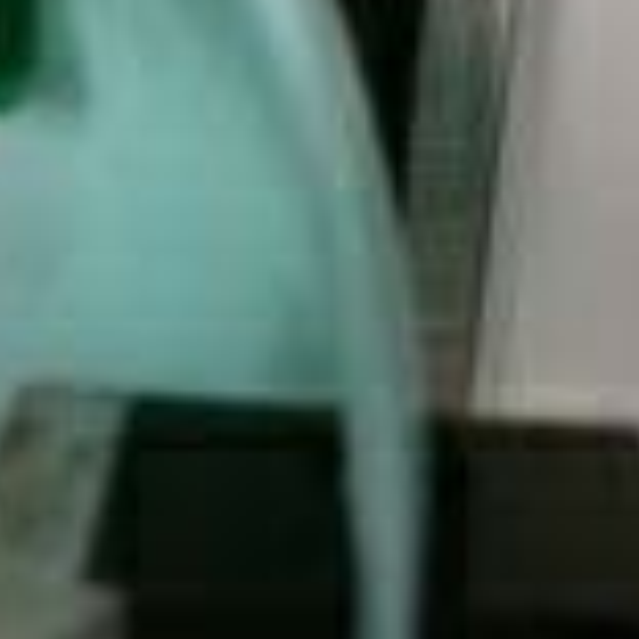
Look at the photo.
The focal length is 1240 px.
Tell me how far into the scene the spot at [462, 258] sits, measured from the camera.
a. 178 millimetres
b. 23 millimetres
c. 45 millimetres
d. 90 millimetres
a.
Tell me how far into the scene the spot at [495, 69] sits, measured from the camera.
a. 78 millimetres
b. 171 millimetres
b.
Tell me how far into the scene the spot at [544, 20] sits, measured from the camera.
a. 117 millimetres
b. 219 millimetres
c. 409 millimetres
b.
Tell me how far into the scene the spot at [151, 282] sits, measured from the camera.
a. 99 millimetres
b. 195 millimetres
a.
